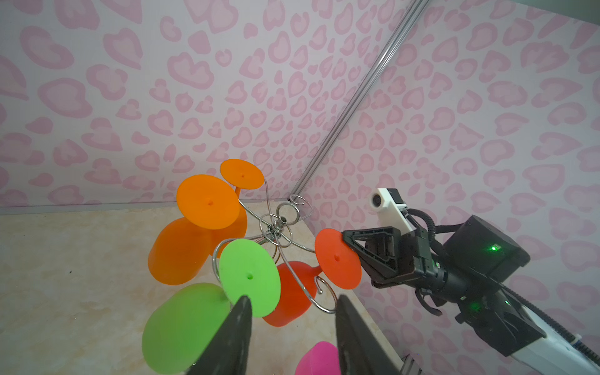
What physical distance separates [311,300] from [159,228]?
1.591 feet

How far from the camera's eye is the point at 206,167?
26.54 inches

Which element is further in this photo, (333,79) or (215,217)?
(333,79)

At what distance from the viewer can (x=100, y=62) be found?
0.390 meters

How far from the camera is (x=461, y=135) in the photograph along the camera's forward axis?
65.2 centimetres

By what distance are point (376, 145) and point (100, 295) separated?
2.909 ft

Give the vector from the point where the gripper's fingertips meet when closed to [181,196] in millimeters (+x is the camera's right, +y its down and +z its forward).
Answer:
(-126, -41, 146)

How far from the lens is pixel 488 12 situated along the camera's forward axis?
0.612 m

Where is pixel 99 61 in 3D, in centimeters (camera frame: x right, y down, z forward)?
(-35.6, -21.9, 38.8)

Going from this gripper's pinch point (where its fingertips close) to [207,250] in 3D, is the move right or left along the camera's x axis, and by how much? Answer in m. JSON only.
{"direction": "left", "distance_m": 0.127}

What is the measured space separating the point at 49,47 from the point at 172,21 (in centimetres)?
20.0

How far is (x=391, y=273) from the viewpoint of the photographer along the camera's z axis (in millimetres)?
275

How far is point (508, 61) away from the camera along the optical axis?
58.6cm

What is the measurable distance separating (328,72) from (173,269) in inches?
27.10

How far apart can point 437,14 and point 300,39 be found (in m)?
0.491

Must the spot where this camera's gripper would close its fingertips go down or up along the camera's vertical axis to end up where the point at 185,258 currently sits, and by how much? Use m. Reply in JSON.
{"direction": "down", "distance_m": 0.045}

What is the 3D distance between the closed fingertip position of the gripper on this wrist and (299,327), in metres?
0.574

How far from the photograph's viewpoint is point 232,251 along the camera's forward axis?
213 millimetres

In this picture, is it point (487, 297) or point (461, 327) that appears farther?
point (461, 327)

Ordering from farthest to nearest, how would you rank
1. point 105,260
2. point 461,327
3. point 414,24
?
point 414,24
point 461,327
point 105,260

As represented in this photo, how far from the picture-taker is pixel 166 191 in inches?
25.43

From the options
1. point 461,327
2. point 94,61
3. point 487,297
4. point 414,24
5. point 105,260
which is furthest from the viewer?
point 414,24

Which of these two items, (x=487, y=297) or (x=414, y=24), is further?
(x=414, y=24)

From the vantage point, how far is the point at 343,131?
913 millimetres

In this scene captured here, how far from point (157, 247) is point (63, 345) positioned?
232 millimetres

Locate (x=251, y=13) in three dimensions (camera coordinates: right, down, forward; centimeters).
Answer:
(-9.2, -37.3, 48.2)

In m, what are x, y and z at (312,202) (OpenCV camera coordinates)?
(0.099, 0.070, 1.024)
